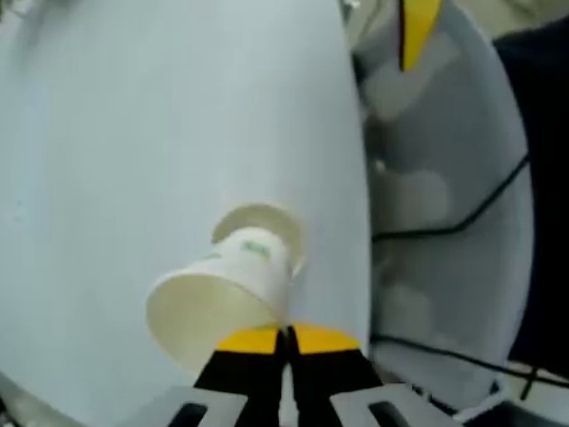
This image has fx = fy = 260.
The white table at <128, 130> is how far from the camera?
The white table at <128, 130> sits about 31.3 cm away.
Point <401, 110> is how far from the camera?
Point <401, 110> sits about 28.6 cm away.
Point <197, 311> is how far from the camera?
Point <197, 311> sits about 10.3 cm away.
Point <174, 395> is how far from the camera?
Point <174, 395> sits about 5.6 cm away.
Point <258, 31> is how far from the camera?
Point <258, 31> sits about 30.8 cm away.
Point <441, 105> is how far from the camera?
Point <441, 105> sits about 23.1 cm away.
